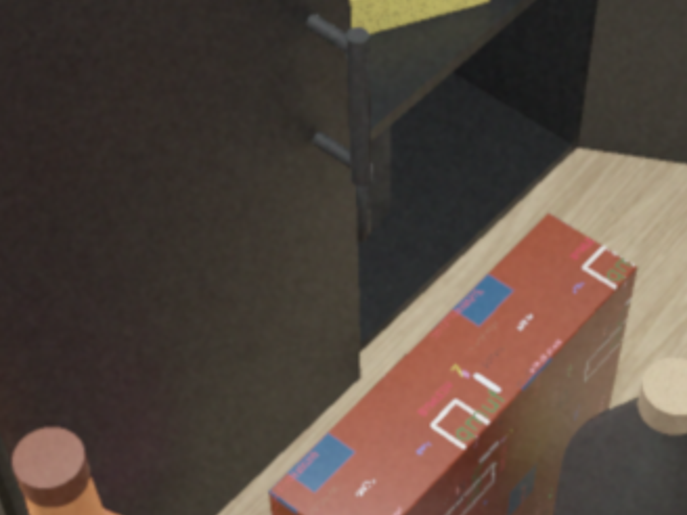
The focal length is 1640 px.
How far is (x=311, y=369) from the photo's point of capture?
1.012m

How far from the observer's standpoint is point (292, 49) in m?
0.804

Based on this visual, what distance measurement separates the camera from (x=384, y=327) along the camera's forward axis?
3.626ft

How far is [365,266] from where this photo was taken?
1.130 metres

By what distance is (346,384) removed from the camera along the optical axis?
1067 millimetres

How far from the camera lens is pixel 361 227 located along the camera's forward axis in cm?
107.9

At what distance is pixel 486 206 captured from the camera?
1.162 meters

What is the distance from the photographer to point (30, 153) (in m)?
0.689

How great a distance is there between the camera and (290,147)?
851 mm
